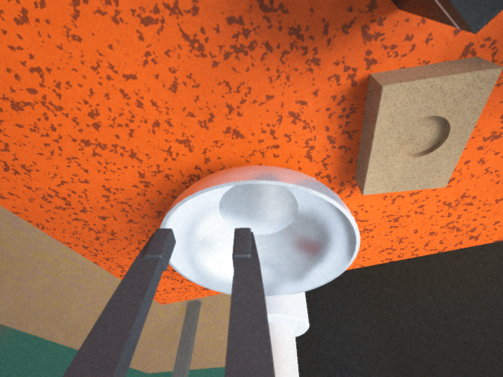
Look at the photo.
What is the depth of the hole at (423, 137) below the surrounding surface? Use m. 0.004 m
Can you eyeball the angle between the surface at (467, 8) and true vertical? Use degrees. 90°
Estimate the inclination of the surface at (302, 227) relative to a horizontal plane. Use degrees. 30°
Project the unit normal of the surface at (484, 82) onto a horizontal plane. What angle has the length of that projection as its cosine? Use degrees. 90°
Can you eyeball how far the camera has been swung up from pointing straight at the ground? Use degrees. 42°
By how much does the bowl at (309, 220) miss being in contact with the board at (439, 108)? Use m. 0.016 m
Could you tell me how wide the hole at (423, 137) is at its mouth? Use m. 0.026 m
